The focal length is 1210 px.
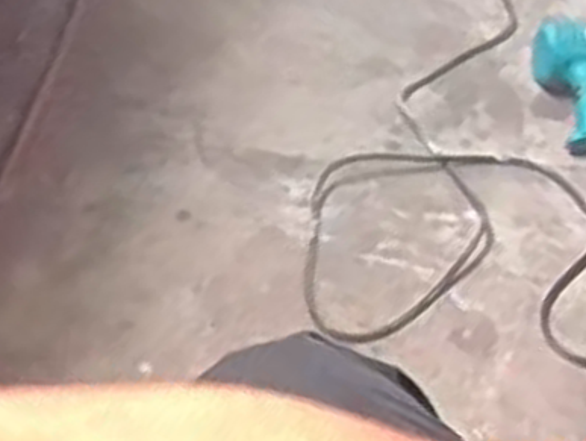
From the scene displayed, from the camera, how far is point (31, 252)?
127.0cm

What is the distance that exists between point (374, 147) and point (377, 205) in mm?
79

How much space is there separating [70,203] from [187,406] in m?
0.977

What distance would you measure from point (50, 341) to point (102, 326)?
5.6 cm

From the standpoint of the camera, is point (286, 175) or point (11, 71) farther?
point (11, 71)

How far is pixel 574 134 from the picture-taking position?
130.6 centimetres

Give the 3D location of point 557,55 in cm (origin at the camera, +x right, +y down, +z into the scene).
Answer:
(29.5, -18.3, 135.5)

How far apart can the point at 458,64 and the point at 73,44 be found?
18.33 inches

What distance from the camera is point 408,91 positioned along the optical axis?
1.417 m

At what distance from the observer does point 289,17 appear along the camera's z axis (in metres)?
1.518

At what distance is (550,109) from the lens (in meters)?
1.342

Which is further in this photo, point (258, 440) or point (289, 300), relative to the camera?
point (289, 300)

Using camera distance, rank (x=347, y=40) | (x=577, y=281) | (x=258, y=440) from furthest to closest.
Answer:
(x=347, y=40)
(x=577, y=281)
(x=258, y=440)

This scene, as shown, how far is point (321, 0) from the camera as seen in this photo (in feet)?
5.042

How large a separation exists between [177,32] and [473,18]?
370 mm

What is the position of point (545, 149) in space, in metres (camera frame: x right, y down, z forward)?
(0.274, -0.077, 1.314)

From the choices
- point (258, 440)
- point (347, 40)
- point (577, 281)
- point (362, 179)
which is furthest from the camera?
point (347, 40)

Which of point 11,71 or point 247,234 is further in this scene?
point 11,71

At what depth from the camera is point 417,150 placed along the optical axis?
1.341 metres

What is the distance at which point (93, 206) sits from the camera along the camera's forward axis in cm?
132.8

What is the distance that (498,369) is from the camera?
1.141 m

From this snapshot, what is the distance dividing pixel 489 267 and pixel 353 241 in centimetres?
14.6

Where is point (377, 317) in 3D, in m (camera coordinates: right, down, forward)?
(0.084, 0.096, 1.192)
